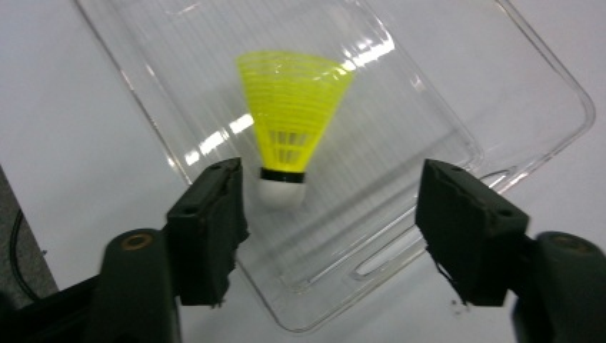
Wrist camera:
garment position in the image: Garment not visible.
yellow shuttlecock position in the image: x=290, y=120
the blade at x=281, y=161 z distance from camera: Not visible.
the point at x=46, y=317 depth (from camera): 6.1 cm.
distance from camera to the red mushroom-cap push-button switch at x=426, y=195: Red mushroom-cap push-button switch not visible.
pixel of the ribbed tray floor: x=430, y=86
